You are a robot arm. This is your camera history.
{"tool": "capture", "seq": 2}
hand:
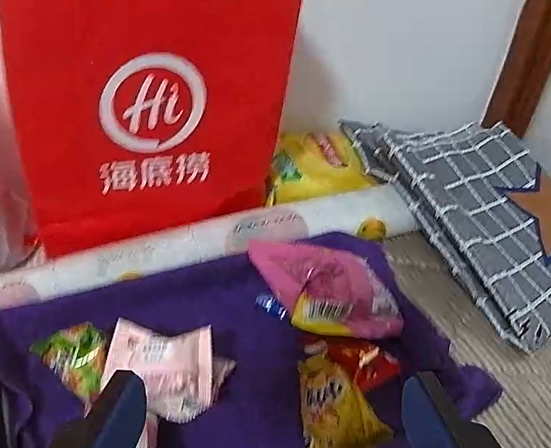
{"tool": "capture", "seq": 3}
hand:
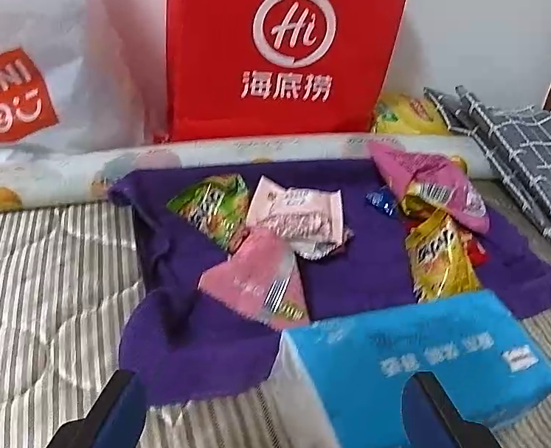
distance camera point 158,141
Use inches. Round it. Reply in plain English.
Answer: Its depth is about 19 inches.
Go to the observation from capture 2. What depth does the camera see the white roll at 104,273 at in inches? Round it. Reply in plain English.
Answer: It's about 14 inches away.
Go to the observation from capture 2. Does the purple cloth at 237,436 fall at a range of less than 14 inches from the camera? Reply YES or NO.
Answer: YES
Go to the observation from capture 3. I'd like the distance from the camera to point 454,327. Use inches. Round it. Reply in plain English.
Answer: Close to 10 inches.
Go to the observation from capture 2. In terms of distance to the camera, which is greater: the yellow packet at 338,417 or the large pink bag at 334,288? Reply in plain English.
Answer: The large pink bag is the more distant one.
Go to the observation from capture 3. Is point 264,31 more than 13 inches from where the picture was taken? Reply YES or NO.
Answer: YES
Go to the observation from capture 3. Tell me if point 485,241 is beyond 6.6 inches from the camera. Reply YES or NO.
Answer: YES
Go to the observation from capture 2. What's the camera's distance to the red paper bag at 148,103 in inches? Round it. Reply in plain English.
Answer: About 13 inches.
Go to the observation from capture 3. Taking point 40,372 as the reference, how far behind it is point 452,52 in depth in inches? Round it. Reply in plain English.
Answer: 14 inches behind.
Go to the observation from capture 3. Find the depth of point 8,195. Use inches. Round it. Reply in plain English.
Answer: Estimated at 14 inches.
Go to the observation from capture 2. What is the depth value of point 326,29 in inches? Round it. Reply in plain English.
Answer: Its depth is about 19 inches.
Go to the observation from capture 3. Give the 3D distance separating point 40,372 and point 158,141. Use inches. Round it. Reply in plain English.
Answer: Approximately 12 inches.
